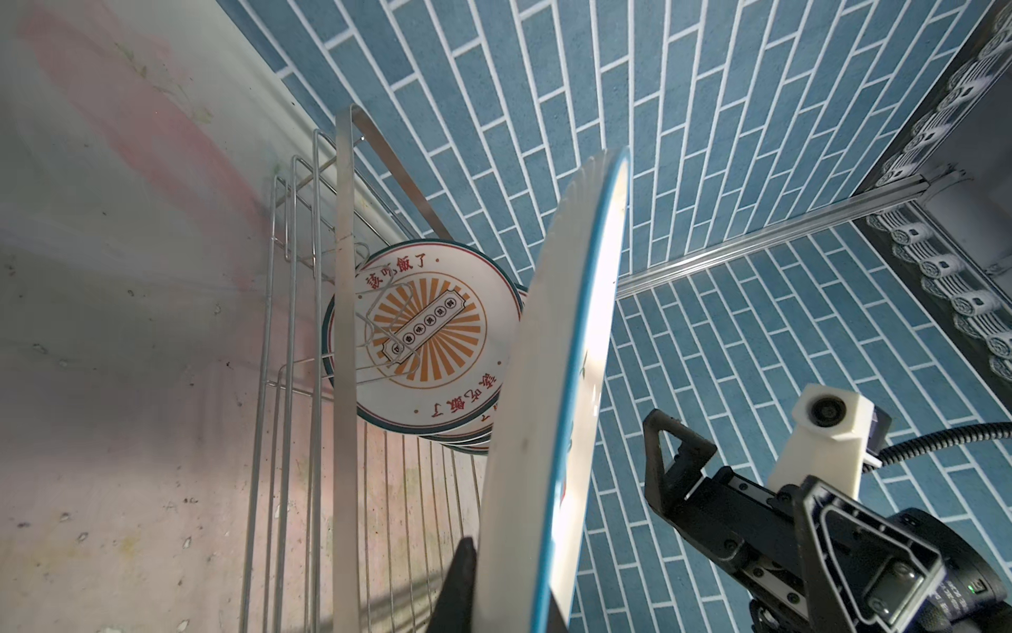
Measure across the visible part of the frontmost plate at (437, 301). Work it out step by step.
True size ≈ 17.5 cm
Opposite edges: (437, 240), (439, 432)
Size in pixels = √((439 - 437)² + (432 - 240)²) = 192 px
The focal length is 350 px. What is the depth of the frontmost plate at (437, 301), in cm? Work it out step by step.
Distance from the camera = focal length · true size / size in pixels = 350 · 17.5 / 192 = 31.9 cm
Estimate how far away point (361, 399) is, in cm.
29.5
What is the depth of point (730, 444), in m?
0.685
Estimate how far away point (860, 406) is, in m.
0.214
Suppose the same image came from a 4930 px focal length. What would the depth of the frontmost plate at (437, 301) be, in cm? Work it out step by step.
Distance from the camera = focal length · true size / size in pixels = 4930 · 17.5 / 192 = 449.3 cm
